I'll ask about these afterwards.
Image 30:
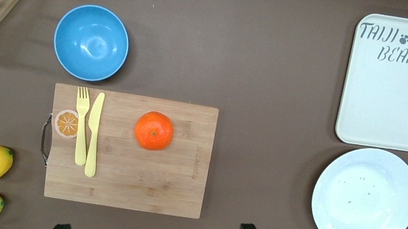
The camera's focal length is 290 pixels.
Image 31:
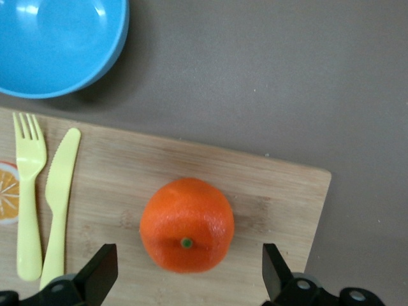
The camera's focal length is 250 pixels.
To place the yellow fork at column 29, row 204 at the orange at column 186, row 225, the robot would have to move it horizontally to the right in the image.
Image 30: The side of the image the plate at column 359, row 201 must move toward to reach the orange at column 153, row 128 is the left.
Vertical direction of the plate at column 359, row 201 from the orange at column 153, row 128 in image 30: down
